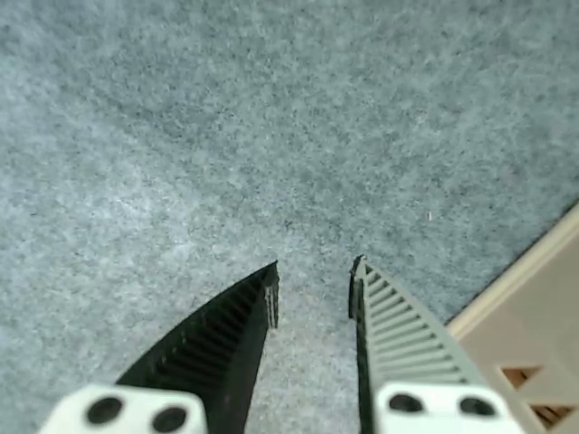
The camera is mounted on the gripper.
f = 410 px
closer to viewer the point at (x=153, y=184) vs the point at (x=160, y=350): point at (x=160, y=350)
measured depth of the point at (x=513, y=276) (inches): 5.5
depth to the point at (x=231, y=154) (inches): 5.1
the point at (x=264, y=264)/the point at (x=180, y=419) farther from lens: point at (x=264, y=264)
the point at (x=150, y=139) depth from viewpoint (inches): 5.1
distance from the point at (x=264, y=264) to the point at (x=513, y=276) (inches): 3.3
